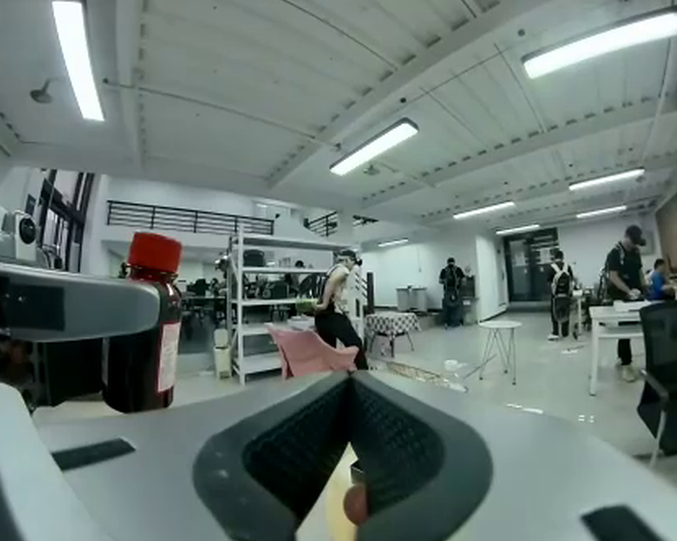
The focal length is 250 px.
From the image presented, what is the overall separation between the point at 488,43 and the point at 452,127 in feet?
4.504

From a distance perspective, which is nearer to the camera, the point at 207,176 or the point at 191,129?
the point at 191,129

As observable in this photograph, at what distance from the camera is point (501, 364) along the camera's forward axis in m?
2.905

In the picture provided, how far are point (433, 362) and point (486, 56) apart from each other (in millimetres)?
3733

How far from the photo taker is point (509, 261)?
207.40 inches

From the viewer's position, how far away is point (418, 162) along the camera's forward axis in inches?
128.90

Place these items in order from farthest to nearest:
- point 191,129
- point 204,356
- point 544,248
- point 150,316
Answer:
1. point 544,248
2. point 204,356
3. point 191,129
4. point 150,316

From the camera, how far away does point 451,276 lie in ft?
17.002

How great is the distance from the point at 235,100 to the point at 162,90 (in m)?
0.713

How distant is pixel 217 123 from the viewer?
2.290 meters

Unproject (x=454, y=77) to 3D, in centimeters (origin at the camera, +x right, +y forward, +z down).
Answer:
(99.4, 162.8, -165.7)

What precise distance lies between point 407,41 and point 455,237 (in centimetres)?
451.9

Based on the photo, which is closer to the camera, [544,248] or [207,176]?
[207,176]

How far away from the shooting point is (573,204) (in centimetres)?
397.9

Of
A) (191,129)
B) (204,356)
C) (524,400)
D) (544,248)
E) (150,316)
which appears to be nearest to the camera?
(150,316)

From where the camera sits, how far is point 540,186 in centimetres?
367.6

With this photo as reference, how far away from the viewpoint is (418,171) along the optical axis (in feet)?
11.753

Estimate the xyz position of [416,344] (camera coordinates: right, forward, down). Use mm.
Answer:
(1478, 4497, 1430)

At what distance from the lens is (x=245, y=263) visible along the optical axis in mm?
3206

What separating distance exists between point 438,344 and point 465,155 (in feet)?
10.750

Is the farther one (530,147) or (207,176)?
(207,176)

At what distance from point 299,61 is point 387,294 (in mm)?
5262

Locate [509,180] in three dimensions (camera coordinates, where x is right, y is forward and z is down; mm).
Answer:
(3024, 3613, -1561)
